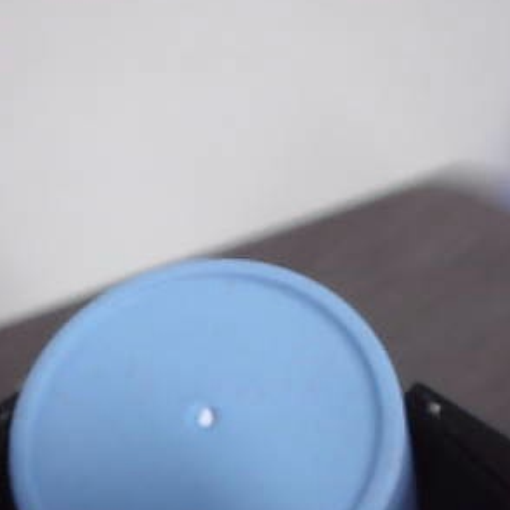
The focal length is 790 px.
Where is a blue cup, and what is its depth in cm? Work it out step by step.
Pixel: (210, 460)
Edges: (11, 464), (411, 464)
Apparent span = 411 − 11 = 400 px
Actual span ≈ 5.1 cm
Depth = focal length × actual span ÷ apparent span = 790 × 5.1 ÷ 400 = 10.1 cm
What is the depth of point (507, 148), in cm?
120.3
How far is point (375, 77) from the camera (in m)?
0.992
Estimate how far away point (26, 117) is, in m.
0.774
